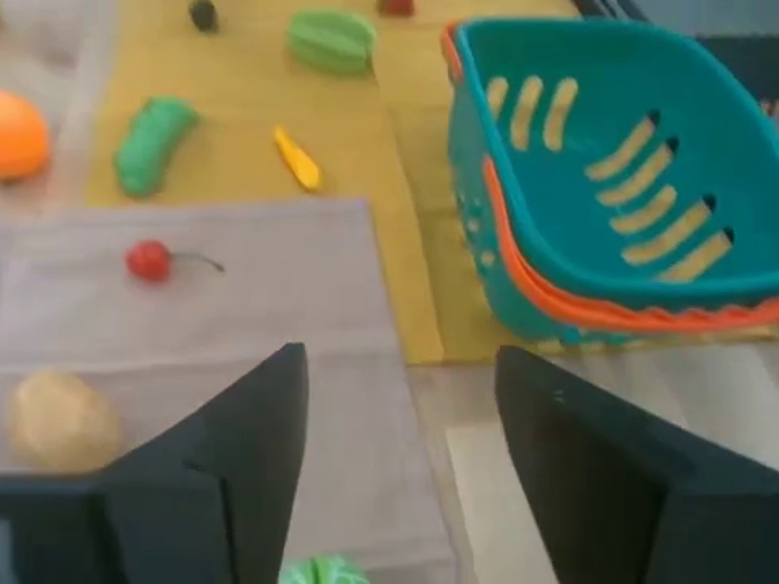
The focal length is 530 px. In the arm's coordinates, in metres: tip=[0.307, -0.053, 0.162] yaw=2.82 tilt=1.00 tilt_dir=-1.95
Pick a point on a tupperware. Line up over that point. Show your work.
Tupperware: pixel (636, 163)
Spot straight below the gripper: (331, 543)
Error right in the image ≈ 0.214 m
Error up in the image ≈ 0.249 m
Image right, in the arm's axes = (cos(yaw), sin(yaw)) = (cos(2.82), sin(2.82)) = (-0.949, 0.316)
Image up, in the arm's axes = (-sin(yaw), cos(yaw)) = (-0.316, -0.949)
Move = error right × image right + error up × image up = 0.214 × (-0.949, 0.316) + 0.249 × (-0.316, -0.949) = (-0.282, -0.169) m
New position = tip + move = (0.307, -0.053) + (-0.282, -0.169) = (0.025, -0.222) m
Distance to move = √((-0.282)² + (-0.169)²) = 0.329 m
Lined up before the move (within 0.02 m)? 0.329 ≥ 0.02, so no
